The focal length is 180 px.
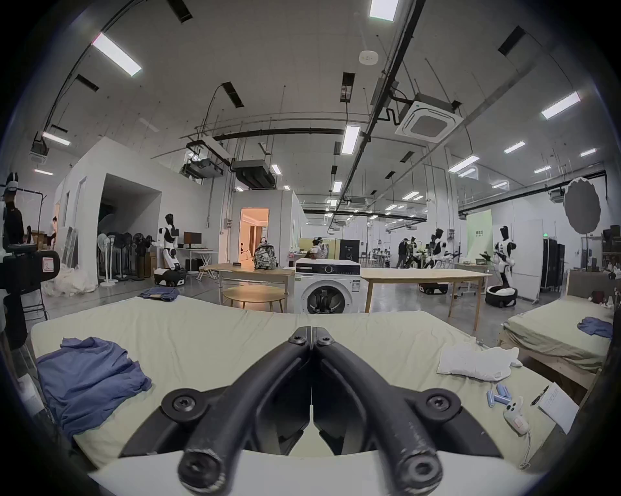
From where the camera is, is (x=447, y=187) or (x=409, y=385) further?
(x=447, y=187)

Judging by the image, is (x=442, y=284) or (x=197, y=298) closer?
(x=197, y=298)

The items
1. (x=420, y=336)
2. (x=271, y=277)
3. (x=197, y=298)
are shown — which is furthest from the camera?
(x=197, y=298)

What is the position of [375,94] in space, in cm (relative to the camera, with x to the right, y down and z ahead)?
(180.2, -427.1, 372.6)

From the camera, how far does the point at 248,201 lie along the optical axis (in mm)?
6708

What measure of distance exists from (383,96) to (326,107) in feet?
9.373

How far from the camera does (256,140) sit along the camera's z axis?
6572 mm

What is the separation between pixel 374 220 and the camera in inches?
315.43

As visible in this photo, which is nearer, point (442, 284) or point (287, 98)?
point (442, 284)

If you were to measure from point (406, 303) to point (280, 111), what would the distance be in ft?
20.775

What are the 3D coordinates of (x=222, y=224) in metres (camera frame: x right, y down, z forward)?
(-3.152, -0.838, 6.075)

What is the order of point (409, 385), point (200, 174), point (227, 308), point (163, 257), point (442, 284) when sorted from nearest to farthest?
point (409, 385)
point (227, 308)
point (442, 284)
point (163, 257)
point (200, 174)

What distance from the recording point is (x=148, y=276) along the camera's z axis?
3543 millimetres

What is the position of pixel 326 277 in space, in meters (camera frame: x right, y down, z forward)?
(0.144, 0.261, 1.601)

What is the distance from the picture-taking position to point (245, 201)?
21.992ft

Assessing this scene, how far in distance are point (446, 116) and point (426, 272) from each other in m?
2.664

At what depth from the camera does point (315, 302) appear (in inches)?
66.10

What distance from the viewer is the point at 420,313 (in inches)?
41.12

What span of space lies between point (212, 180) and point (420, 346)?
7362mm

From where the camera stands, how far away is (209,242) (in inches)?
230.48

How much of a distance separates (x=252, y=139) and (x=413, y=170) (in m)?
6.784

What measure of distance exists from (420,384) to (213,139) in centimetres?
509.0

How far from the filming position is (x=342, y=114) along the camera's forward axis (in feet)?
15.609
